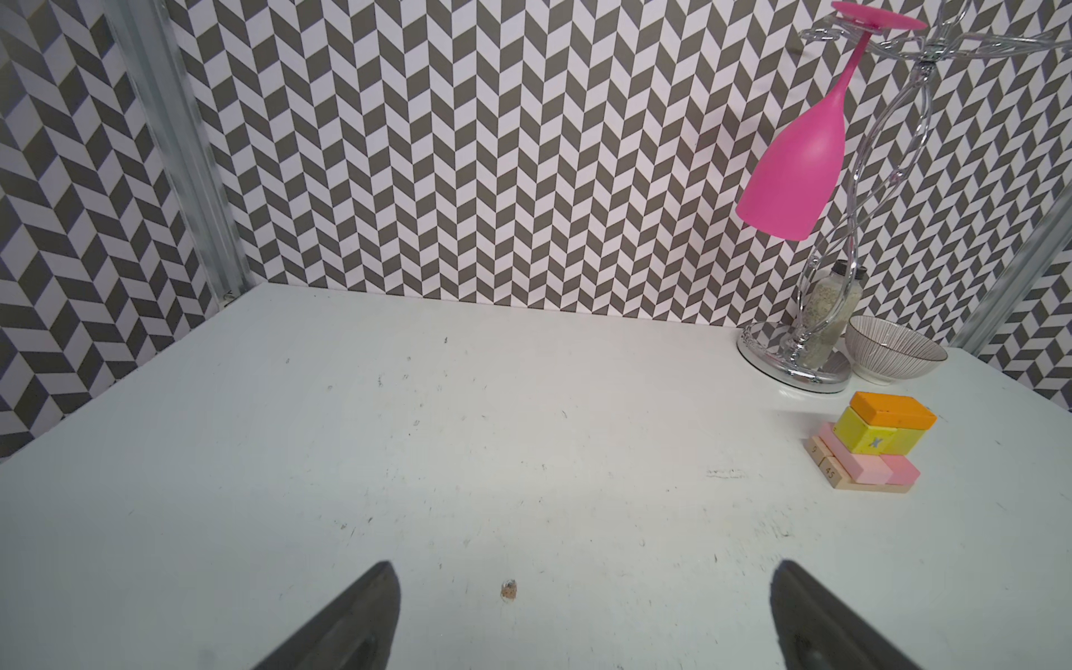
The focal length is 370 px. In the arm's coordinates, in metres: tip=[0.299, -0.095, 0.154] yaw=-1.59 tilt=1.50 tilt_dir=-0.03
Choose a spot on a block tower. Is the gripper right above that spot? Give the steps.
Block tower: pixel (861, 448)
Spot straight below the gripper: below the image
Offset right in the image ≈ 0.272 m
Offset up in the image ≈ 0.197 m
Image right, in the arm's axes = (cos(yaw), sin(yaw)) = (cos(-1.59), sin(-1.59)) = (-0.019, -1.000)
Image up, in the arm's axes = (-sin(yaw), cos(yaw)) = (1.000, -0.019)
Move = offset right × image right + offset up × image up = 0.272 × (-0.019, -1.000) + 0.197 × (1.000, -0.019) = (0.192, -0.276) m
New position = tip + move = (0.299, -0.095) + (0.192, -0.276) = (0.491, -0.371) m
Distance to move = √(0.192² + (-0.276)²) = 0.336 m
Lined up (within 0.02 m)? 0.336 ≥ 0.02, so no
